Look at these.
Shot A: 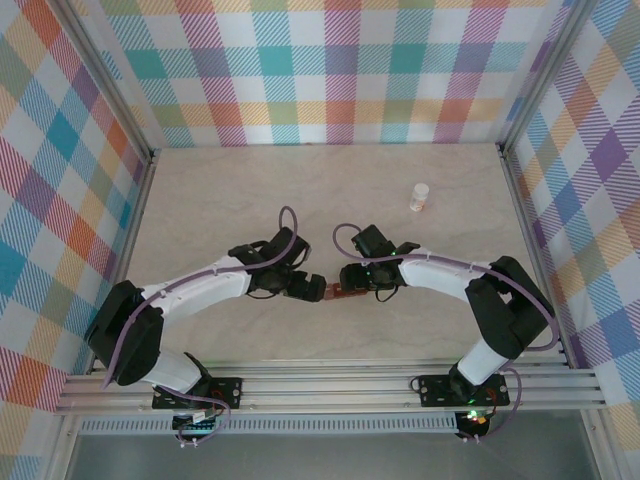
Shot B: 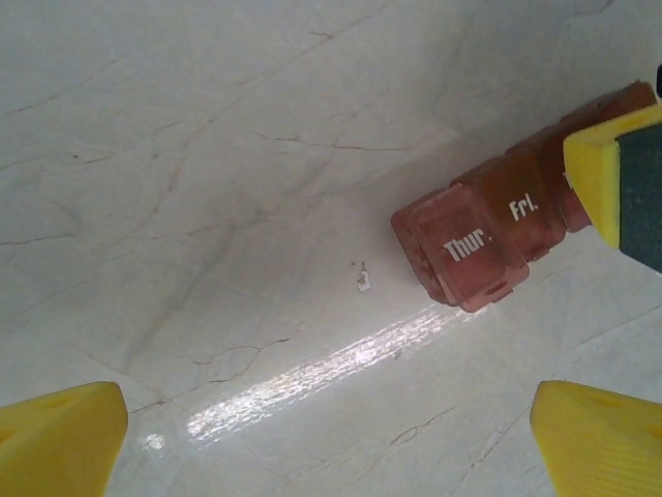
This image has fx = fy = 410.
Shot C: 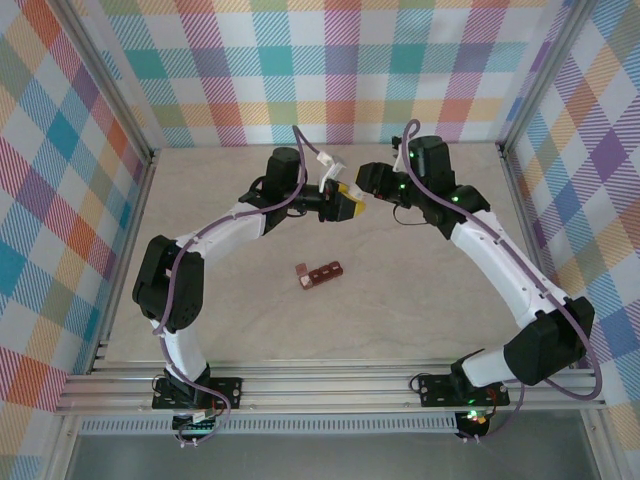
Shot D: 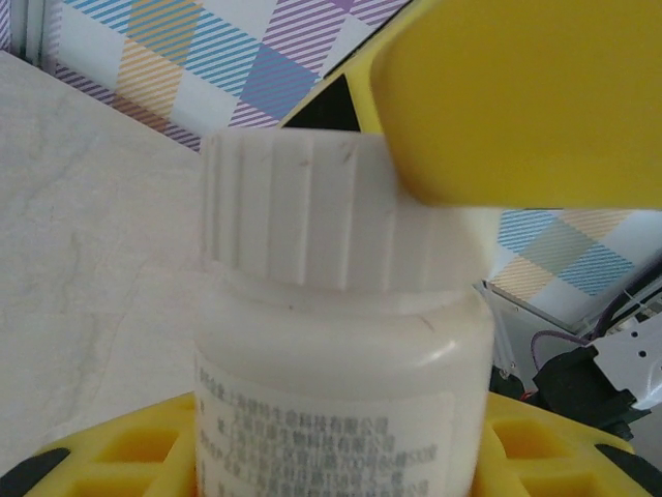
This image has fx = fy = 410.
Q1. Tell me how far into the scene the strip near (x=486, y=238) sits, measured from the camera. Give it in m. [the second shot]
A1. 0.137m

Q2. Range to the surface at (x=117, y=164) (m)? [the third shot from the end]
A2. 0.137m

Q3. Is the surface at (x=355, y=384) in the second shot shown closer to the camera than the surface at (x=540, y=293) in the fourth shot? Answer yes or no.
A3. yes

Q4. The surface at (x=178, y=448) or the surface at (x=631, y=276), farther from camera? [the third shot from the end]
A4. the surface at (x=631, y=276)

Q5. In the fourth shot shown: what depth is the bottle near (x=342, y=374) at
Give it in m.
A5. 0.050m

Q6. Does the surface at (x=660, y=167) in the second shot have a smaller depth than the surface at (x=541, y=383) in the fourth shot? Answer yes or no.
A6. yes

